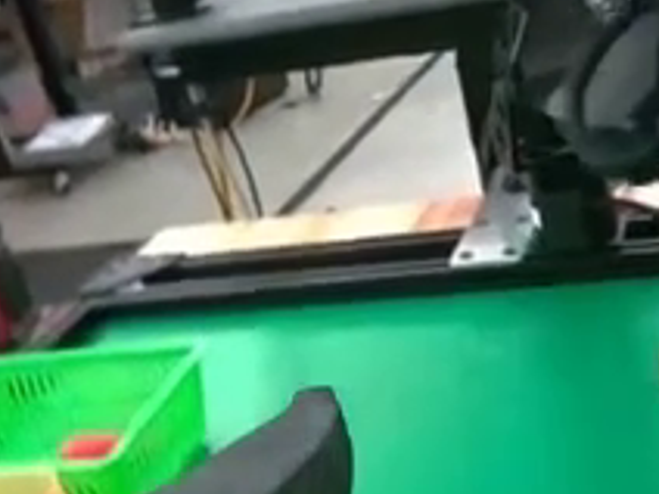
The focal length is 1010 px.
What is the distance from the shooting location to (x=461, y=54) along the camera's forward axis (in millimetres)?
980

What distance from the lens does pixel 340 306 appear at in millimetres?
705

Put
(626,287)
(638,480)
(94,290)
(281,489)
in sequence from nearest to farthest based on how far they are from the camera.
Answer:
1. (281,489)
2. (638,480)
3. (626,287)
4. (94,290)

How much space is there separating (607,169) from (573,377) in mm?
226

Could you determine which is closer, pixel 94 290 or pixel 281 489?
pixel 281 489

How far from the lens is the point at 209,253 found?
831 mm

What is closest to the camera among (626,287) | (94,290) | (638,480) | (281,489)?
(281,489)

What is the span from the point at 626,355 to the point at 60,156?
3.805 metres

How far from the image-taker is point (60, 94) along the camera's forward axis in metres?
4.443

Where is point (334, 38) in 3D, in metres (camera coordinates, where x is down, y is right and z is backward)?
(-0.209, 0.009, -1.029)

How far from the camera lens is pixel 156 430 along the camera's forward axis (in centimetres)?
52.5

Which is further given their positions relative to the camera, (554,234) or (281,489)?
(554,234)

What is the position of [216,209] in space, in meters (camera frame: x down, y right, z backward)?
(-0.123, -0.358, -3.473)

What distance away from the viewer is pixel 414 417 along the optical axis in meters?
0.549

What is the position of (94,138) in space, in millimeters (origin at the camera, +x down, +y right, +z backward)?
(-428, -899, -4207)

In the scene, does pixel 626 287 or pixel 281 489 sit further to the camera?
pixel 626 287

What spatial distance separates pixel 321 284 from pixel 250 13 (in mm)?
442

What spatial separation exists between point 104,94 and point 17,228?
1035 millimetres

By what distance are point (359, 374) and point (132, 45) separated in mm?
624

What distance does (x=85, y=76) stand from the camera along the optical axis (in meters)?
4.683

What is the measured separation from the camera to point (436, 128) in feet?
11.801

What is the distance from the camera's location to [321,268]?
759mm

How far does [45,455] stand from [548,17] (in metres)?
0.386
